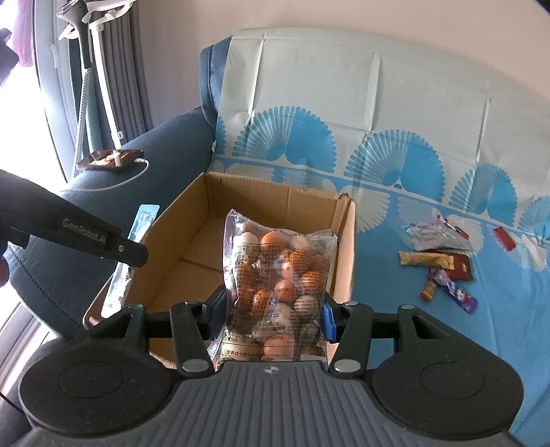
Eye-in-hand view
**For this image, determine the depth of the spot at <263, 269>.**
140 mm.

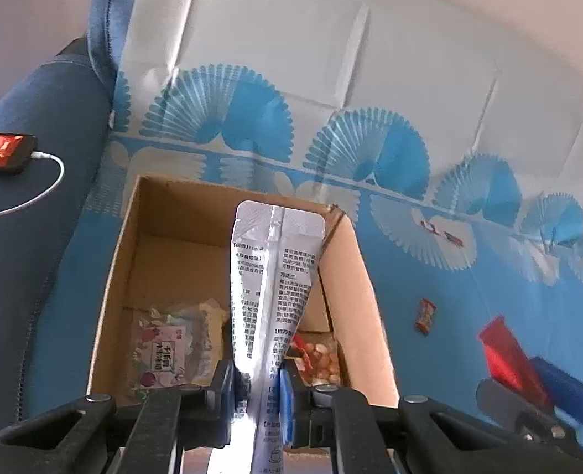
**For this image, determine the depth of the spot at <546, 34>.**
793 mm.

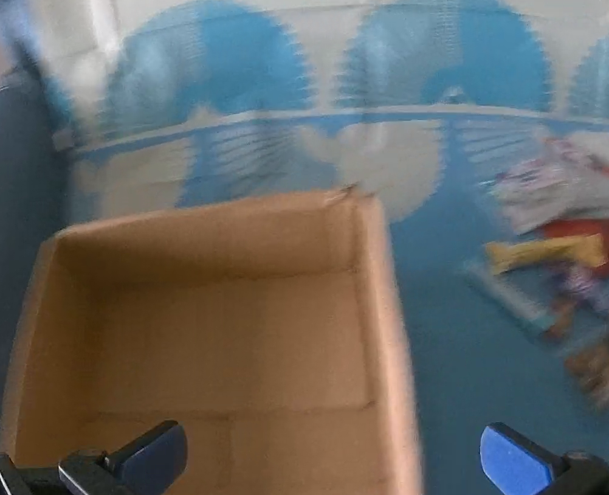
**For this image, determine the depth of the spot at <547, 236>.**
441 mm.

